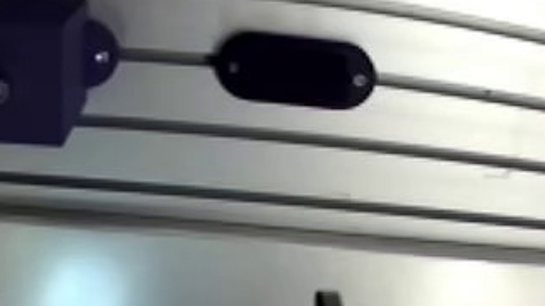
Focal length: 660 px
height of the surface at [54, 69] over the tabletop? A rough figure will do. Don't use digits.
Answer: Three inches
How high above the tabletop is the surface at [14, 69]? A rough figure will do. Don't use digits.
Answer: Three inches
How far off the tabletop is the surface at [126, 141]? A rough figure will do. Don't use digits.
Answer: Zero inches
